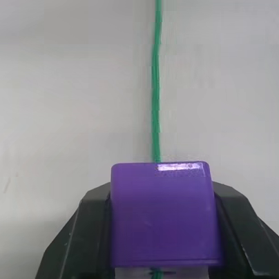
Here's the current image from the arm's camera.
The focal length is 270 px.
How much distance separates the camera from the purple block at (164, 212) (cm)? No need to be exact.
Approx. 7 cm
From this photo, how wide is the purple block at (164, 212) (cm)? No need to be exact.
Approx. 3 cm
